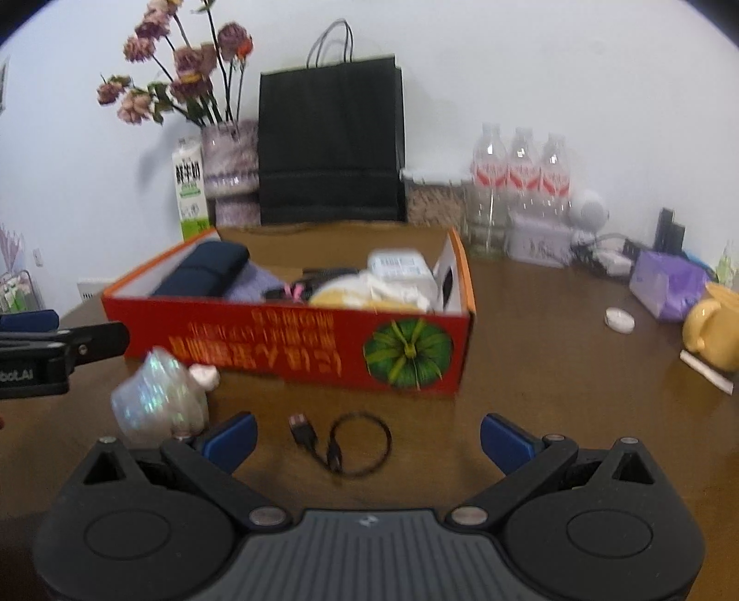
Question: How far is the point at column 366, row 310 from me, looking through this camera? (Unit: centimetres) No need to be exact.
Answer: 21

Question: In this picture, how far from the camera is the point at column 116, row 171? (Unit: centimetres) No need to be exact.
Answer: 72

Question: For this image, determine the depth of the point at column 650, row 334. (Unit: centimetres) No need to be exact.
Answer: 32

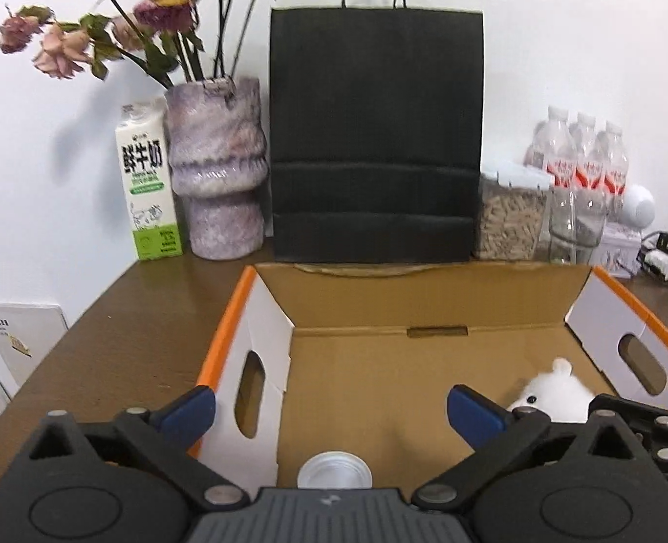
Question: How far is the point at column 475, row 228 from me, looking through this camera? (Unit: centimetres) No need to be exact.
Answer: 46

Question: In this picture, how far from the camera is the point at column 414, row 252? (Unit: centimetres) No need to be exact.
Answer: 46

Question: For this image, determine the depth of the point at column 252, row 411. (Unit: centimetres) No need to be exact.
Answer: 20

